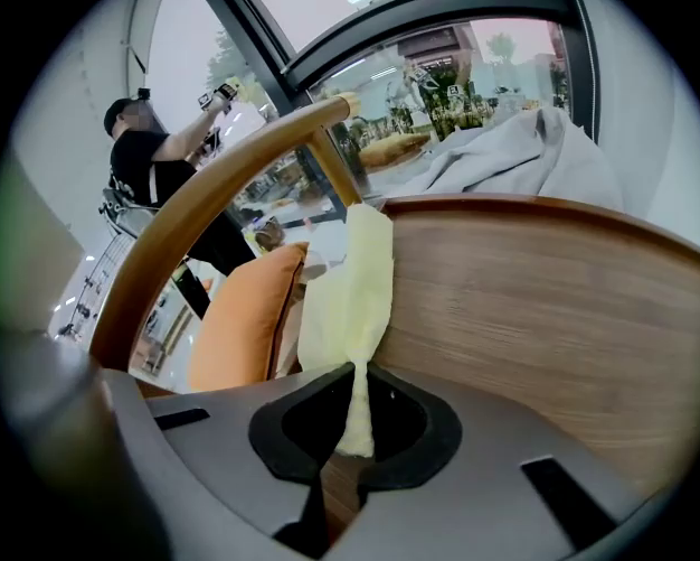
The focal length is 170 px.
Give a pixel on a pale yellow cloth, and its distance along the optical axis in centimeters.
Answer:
(349,289), 12.3 centimeters

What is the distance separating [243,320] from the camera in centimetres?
38.5

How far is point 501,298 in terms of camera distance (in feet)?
0.281

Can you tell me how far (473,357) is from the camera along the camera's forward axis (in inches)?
3.09

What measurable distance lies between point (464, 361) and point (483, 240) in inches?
3.77

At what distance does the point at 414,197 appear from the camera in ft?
0.537

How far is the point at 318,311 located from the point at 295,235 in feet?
3.311

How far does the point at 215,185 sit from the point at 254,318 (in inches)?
14.76

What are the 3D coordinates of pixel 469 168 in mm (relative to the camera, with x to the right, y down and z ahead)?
(284, -273, 310)

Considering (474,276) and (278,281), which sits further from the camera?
(278,281)

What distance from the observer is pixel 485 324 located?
8.4 cm

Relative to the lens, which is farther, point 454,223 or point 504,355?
point 454,223

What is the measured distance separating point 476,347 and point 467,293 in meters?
0.037

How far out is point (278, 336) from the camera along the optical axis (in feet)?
1.238

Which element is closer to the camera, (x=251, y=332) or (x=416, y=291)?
(x=416, y=291)

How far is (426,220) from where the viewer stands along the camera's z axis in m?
0.154

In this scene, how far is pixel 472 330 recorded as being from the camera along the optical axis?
8.7cm

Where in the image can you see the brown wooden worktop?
(530, 309)

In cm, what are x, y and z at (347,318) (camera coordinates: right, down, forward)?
(-0.2, 2.7, 11.8)
